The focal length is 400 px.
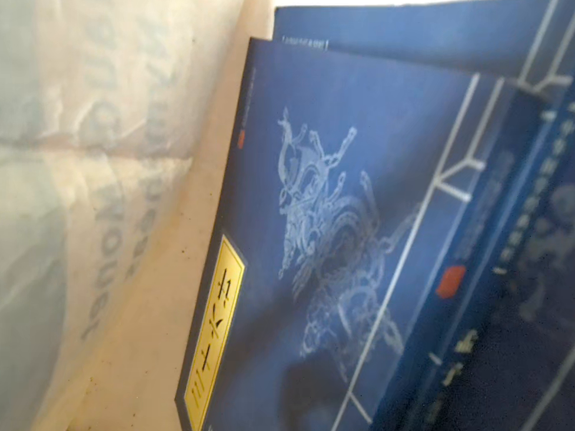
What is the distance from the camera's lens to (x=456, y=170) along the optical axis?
0.07 m

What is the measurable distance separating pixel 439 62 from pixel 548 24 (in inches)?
0.83

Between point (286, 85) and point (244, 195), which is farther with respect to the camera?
point (244, 195)

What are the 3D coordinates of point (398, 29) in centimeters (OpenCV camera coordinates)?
(2.6, -4.0, 9.6)

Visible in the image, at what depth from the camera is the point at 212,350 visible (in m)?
0.15

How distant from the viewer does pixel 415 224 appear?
0.08 metres

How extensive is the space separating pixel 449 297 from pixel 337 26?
0.247ft

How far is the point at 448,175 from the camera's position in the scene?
0.243 feet

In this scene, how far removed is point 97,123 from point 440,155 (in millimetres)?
85

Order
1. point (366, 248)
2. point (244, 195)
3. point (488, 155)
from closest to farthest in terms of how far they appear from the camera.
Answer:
point (488, 155) < point (366, 248) < point (244, 195)

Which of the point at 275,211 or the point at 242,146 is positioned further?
the point at 242,146

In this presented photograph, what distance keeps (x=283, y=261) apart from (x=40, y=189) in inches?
2.51

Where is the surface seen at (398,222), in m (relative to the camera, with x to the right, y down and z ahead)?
(0.024, 0.002, 0.083)

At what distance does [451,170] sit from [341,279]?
3.6cm

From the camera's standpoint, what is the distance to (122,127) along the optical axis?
0.12 metres

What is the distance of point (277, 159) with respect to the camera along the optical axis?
4.99 inches

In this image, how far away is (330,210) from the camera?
10.3cm

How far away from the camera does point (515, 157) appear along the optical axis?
6.9 centimetres

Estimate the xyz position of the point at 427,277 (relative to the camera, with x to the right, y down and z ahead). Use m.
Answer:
(0.027, 0.011, 0.075)

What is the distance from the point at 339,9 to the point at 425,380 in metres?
0.09

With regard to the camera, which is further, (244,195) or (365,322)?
(244,195)

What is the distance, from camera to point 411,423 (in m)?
0.08

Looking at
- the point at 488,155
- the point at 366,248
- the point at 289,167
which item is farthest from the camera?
the point at 289,167
